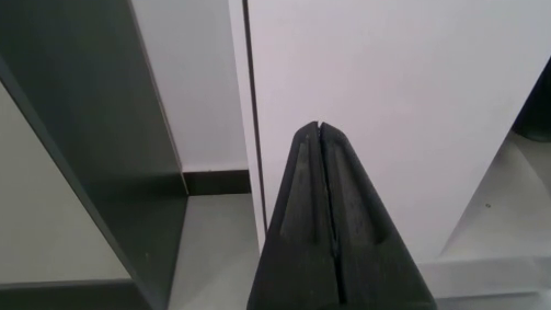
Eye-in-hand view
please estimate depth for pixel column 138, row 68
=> Approximately 22.1 inches.
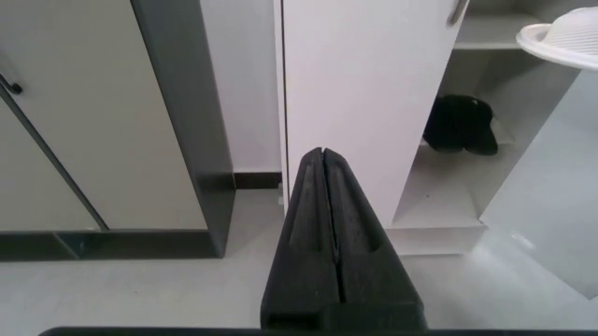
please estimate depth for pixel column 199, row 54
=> Approximately 25.5 inches.
